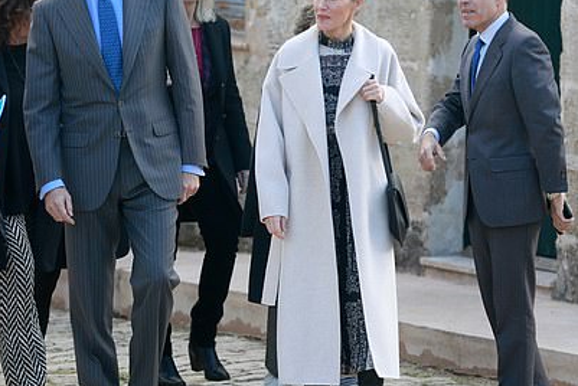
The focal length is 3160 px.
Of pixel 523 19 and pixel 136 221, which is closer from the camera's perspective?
pixel 136 221

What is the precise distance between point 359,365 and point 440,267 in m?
5.09

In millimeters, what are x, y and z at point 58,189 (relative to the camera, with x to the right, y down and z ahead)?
(-854, -13, 11690)

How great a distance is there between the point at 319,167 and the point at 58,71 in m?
1.05

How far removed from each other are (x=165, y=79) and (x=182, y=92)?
0.12m

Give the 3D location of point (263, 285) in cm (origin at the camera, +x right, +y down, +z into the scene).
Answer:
(-10, 36, 1235)

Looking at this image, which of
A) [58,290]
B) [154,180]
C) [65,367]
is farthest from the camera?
[58,290]

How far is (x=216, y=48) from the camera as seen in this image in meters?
14.2

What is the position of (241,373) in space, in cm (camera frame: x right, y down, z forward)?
(-22, 85, 1481)

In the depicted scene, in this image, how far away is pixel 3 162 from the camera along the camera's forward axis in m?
12.8

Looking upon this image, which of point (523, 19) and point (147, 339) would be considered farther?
point (523, 19)

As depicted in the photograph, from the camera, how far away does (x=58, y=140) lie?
38.8 feet

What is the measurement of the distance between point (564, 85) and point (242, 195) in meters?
1.77

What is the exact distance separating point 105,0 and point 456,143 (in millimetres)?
5317

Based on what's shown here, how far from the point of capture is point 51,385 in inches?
563

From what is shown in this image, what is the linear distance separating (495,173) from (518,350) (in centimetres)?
72

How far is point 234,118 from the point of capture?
1431cm

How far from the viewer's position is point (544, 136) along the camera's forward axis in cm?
1247

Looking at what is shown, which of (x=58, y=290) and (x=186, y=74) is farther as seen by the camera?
(x=58, y=290)

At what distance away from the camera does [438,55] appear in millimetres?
16841

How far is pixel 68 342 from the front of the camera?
52.8 ft

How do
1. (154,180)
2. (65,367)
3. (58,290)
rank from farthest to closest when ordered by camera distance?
(58,290), (65,367), (154,180)

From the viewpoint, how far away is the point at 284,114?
39.7 ft
